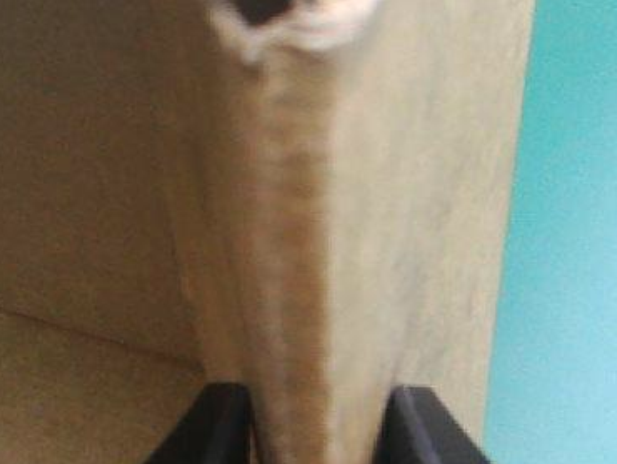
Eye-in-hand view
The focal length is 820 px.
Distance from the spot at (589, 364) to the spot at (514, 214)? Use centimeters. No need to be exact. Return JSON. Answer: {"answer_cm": 6}
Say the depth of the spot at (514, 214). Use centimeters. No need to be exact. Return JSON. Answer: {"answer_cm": 29}
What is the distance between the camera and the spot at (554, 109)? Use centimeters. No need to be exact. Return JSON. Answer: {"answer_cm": 32}
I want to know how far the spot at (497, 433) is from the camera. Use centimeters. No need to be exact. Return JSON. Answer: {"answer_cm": 23}
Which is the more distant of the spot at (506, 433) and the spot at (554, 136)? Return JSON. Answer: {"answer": "spot at (554, 136)"}
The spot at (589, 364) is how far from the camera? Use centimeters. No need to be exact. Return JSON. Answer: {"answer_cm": 24}
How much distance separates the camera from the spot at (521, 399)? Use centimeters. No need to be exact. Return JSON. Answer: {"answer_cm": 24}
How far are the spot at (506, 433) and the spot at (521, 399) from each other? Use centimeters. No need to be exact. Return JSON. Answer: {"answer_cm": 1}
